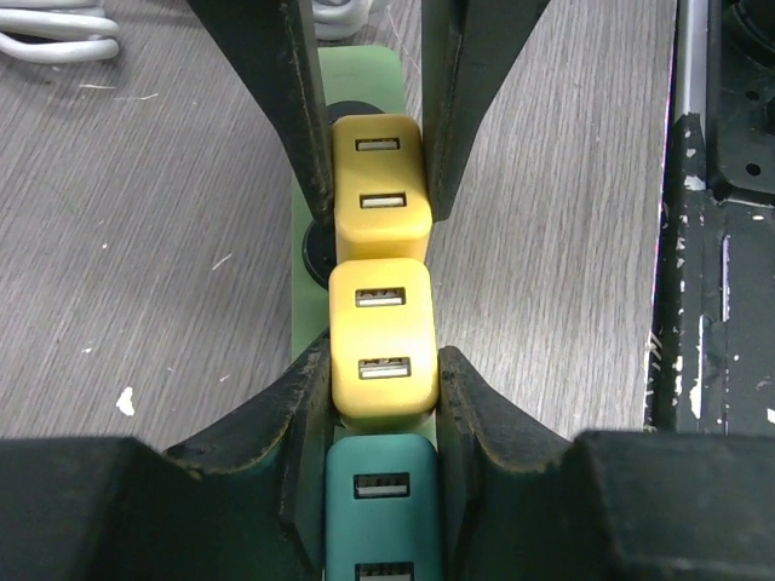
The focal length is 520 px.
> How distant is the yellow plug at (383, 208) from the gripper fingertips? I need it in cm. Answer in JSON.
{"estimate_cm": 4.2}
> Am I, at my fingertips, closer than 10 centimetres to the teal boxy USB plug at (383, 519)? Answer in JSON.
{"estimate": true}
